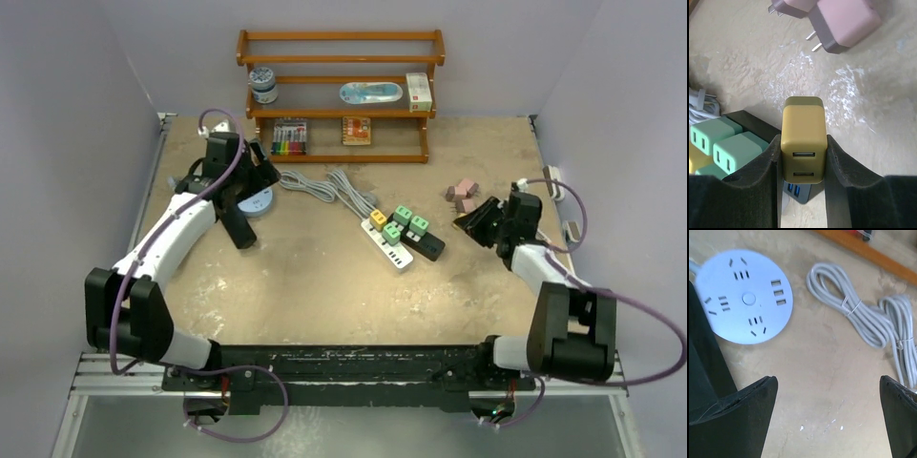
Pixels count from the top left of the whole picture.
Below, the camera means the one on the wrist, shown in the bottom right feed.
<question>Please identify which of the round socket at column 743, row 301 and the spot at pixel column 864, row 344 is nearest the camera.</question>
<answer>the round socket at column 743, row 301</answer>
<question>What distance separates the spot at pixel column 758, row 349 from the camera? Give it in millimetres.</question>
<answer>roughly 294 millimetres</answer>
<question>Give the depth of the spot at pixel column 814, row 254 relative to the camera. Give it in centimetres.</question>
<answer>roughly 30.5 centimetres</answer>
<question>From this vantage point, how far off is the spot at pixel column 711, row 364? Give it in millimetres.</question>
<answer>roughly 233 millimetres</answer>
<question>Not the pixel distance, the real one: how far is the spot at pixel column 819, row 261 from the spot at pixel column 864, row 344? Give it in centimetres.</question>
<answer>roughly 15.3 centimetres</answer>
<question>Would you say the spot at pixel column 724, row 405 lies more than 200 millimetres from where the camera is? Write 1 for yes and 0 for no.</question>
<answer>0</answer>
